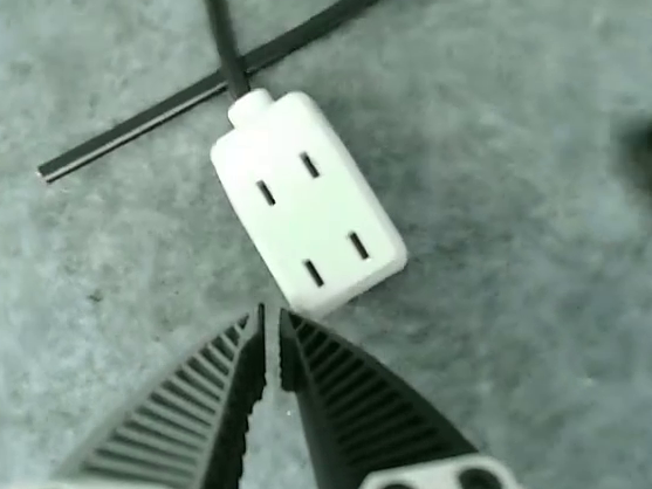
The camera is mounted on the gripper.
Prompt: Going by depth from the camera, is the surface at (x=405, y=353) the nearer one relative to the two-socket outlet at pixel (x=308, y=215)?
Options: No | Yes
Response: No

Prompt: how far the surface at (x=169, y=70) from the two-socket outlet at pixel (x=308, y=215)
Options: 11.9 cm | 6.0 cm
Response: 6.0 cm

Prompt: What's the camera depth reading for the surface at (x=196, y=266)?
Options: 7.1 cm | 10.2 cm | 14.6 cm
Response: 14.6 cm

